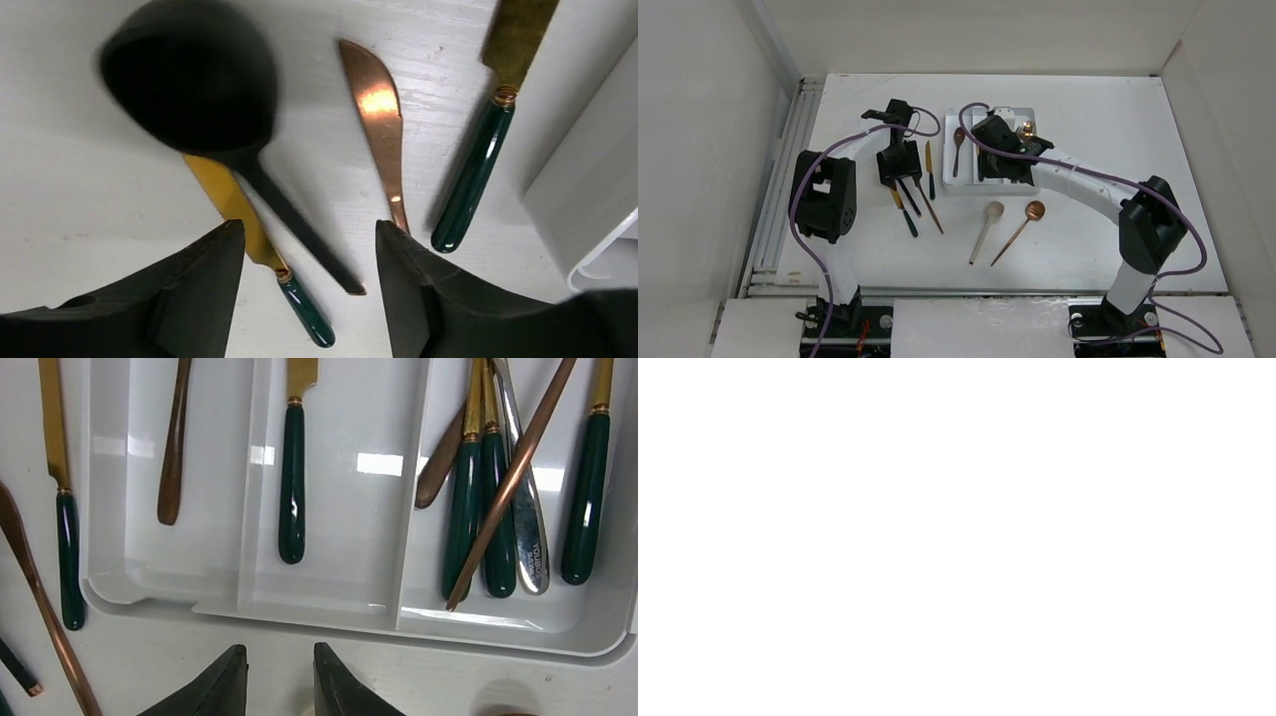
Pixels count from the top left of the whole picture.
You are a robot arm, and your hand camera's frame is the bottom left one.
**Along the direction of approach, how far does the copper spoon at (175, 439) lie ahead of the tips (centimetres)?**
13.8

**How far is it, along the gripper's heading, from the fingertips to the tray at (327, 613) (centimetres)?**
6.9

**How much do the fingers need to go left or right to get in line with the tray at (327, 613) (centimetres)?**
2.4 to the right

